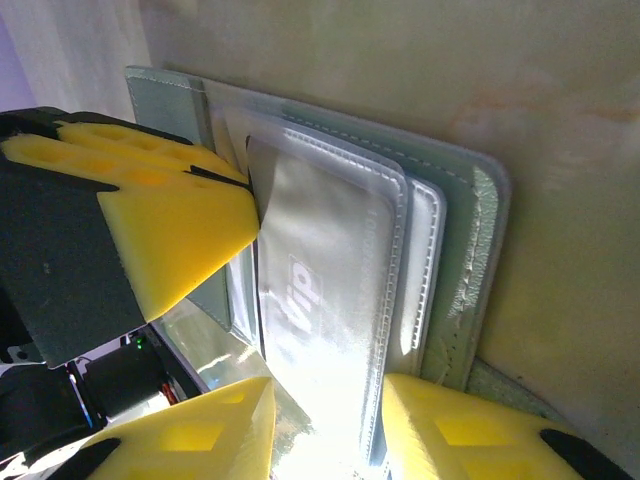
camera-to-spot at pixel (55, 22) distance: 25.6 centimetres
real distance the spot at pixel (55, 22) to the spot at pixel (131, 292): 26.0 centimetres
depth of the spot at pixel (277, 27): 8.9 centimetres
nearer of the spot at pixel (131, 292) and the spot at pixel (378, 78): the spot at pixel (378, 78)
